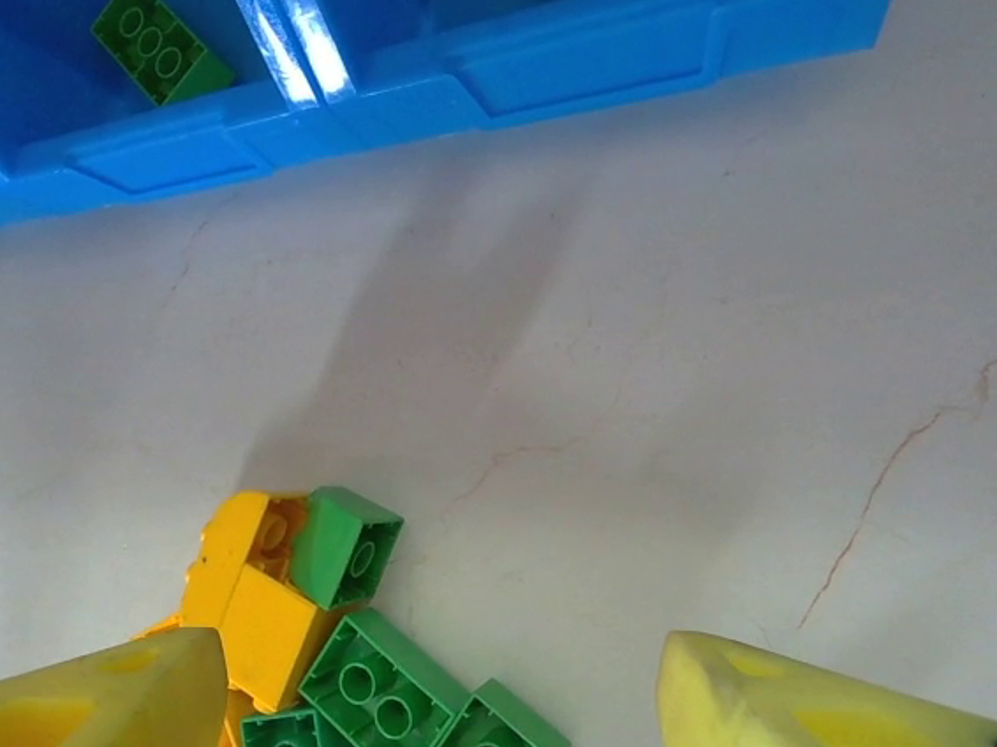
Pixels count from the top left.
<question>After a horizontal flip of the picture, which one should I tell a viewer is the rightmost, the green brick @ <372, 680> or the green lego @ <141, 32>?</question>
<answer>the green lego</answer>
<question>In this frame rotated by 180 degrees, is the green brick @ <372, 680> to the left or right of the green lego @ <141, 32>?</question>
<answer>left</answer>
